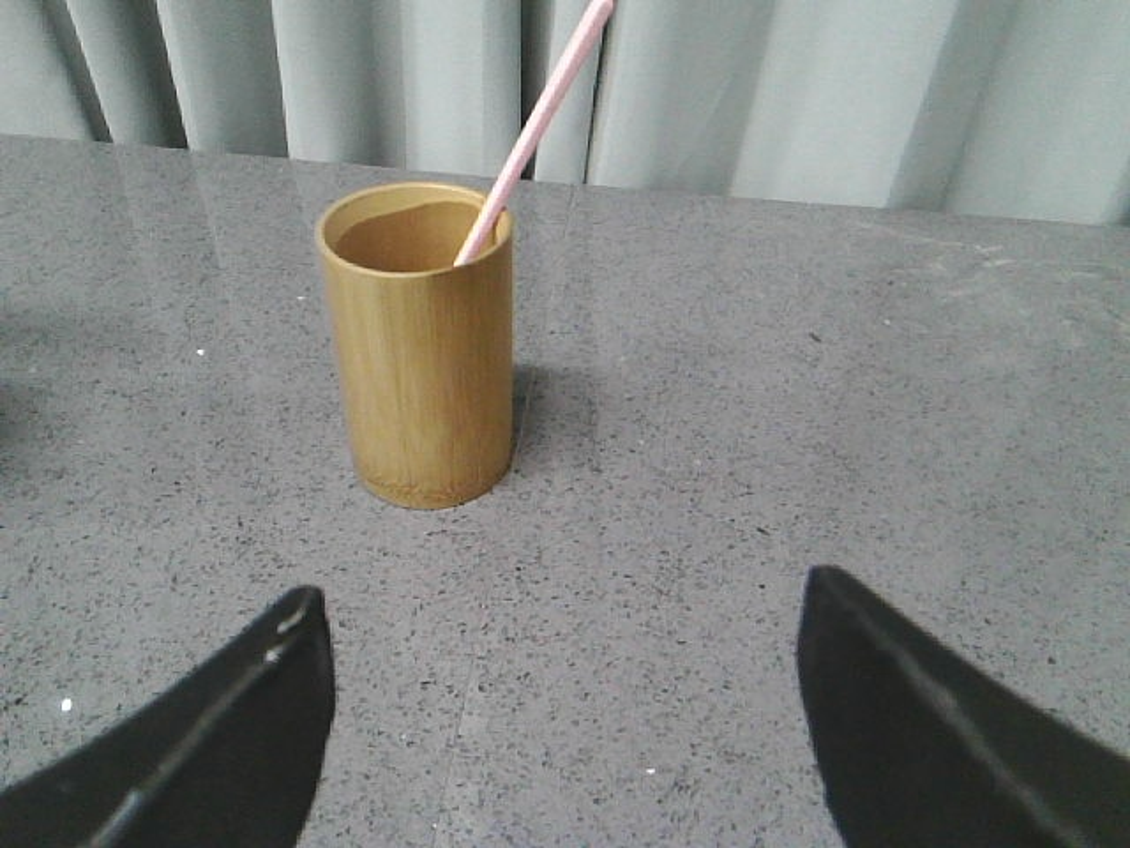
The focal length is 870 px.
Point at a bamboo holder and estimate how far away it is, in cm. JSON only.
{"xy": [421, 325], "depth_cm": 34.1}
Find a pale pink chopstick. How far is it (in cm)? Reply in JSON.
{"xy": [587, 34], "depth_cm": 33.9}
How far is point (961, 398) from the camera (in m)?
0.498
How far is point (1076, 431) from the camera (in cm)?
47.9
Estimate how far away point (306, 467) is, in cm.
43.0
